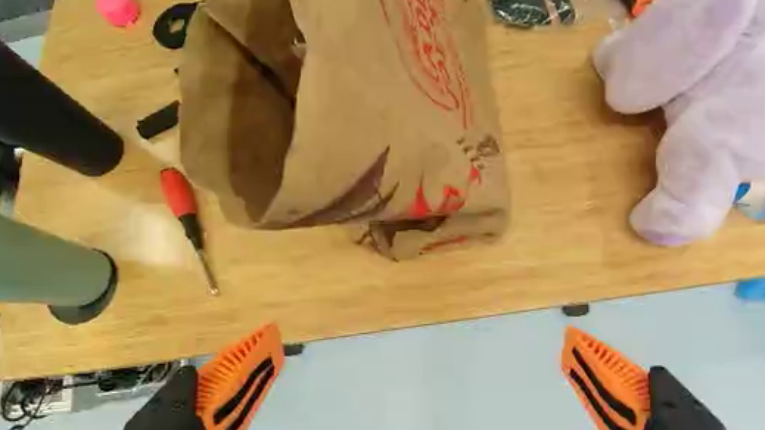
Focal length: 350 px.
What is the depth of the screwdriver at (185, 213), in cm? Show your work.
Real size ≈ 16.8 cm
Endpoints: (168, 168), (218, 294)
Size in the image = sqrt((218 - 168)^2 + (294 - 168)^2) = 136 px
Depth = focal length * real size / size in the image = 350 * 16.8 / 136 = 43.2 cm
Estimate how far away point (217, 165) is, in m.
0.139
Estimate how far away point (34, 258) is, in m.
0.329
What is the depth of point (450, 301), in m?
0.401
